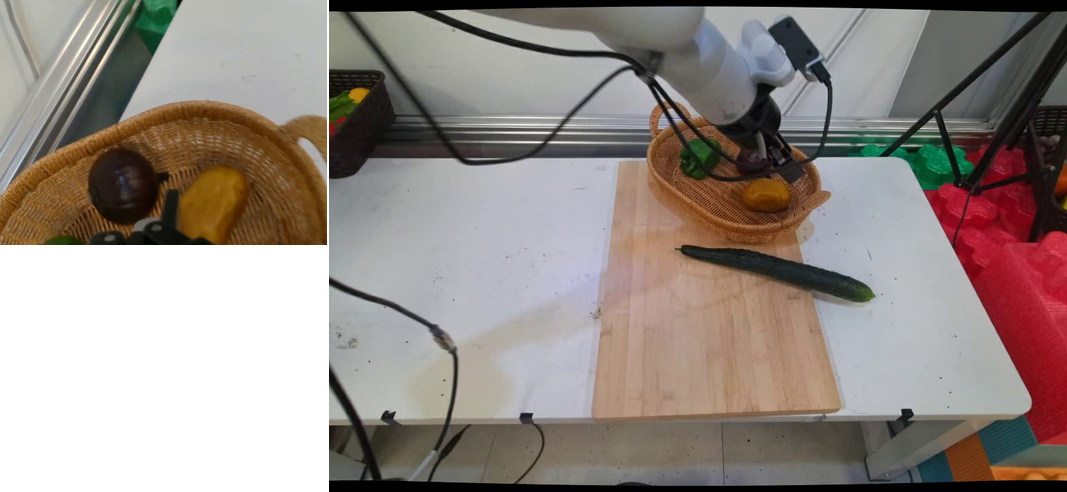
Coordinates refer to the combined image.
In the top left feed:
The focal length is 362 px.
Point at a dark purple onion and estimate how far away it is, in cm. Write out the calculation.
Pixel: (123, 185)
Opposite edges: (97, 160), (149, 212)
Size in the image = sqrt((149 - 97)^2 + (212 - 160)^2) = 74 px
Physical size ≈ 7.6 cm
Distance = focal length * physical size / size in the image = 362 * 7.6 / 74 = 37.2 cm
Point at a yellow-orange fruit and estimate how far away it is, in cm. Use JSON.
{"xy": [212, 203], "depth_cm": 34.2}
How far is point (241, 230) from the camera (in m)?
0.375
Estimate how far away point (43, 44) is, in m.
0.597
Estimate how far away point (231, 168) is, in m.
0.361
